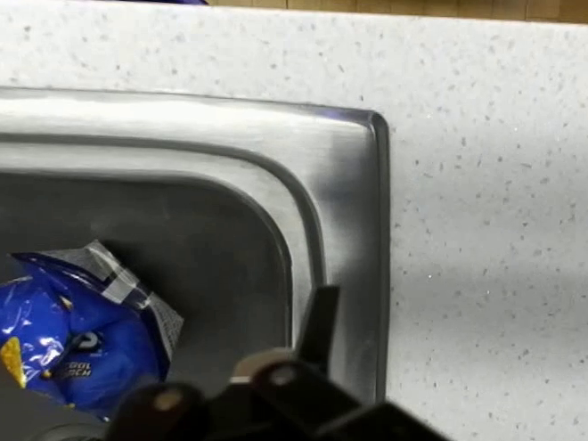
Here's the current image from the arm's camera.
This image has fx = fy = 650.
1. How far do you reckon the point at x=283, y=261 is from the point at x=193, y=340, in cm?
Close to 18.6 cm.
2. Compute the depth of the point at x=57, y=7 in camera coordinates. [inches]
12.2 in from the camera.
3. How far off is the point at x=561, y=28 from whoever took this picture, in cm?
Roughly 28.3 cm from the viewpoint.
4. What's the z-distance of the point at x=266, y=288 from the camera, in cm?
Roughly 47.5 cm from the viewpoint.
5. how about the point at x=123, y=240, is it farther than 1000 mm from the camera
No.
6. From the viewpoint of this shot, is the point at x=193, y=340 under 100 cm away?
Yes.
